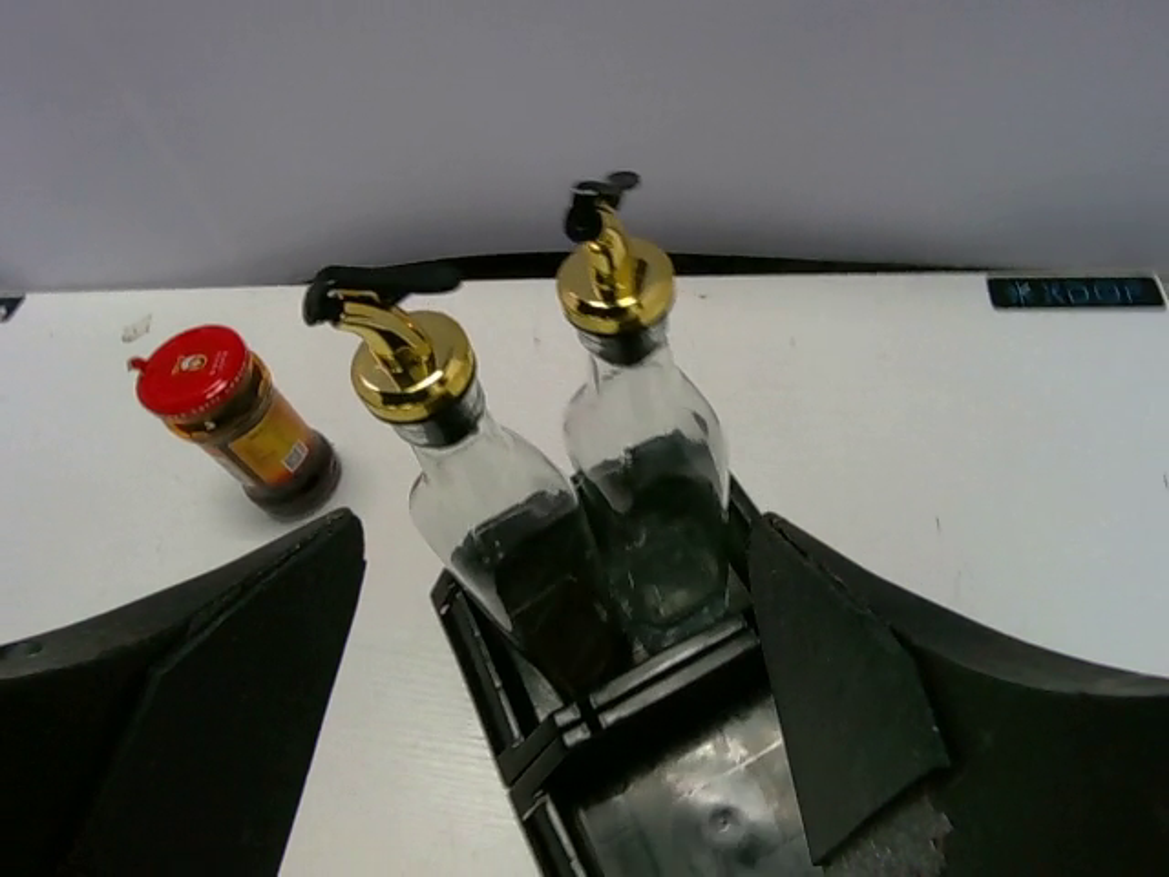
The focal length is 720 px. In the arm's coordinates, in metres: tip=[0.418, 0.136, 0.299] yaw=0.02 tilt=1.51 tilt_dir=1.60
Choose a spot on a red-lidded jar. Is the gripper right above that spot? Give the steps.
Red-lidded jar: at (205, 384)
Where the gripper would land: (666, 787)
Error right in the picture ~ -0.236 m
Error up in the picture ~ 0.186 m
Picture right, in the arm's axes = (cos(yaw), sin(yaw)) = (cos(0.02), sin(0.02)) = (1.000, 0.020)
Picture up, in the arm's axes = (-sin(yaw), cos(yaw)) = (-0.020, 1.000)
Move = error right * picture right + error up * picture up = -0.236 * (1.000, 0.020) + 0.186 * (-0.020, 1.000) = (-0.240, 0.181) m
Target = tip + move = (0.418, 0.136) + (-0.240, 0.181) = (0.178, 0.317) m
Distance to move = sqrt((-0.240)**2 + 0.181**2) = 0.301 m
Lined up (within 0.02 m)? 0.301 >= 0.02, so no
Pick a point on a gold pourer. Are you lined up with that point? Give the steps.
Gold pourer: at (614, 284)
Where the gripper would land: (666, 787)
Error right in the picture ~ 0.012 m (measured parallel to the ground, though from here the point appears left of the landing spot)
Error up in the picture ~ 0.086 m
Picture right, in the arm's axes = (cos(yaw), sin(yaw)) = (cos(0.02), sin(0.02)) = (1.000, 0.020)
Picture up, in the arm's axes = (-sin(yaw), cos(yaw)) = (-0.020, 1.000)
Move = error right * picture right + error up * picture up = 0.012 * (1.000, 0.020) + 0.086 * (-0.020, 1.000) = (0.010, 0.086) m
Target = tip + move = (0.418, 0.136) + (0.010, 0.086) = (0.428, 0.222) m
Distance to move = sqrt(0.010**2 + 0.086**2) = 0.087 m
Lined up (within 0.02 m)? 0.087 >= 0.02, so no
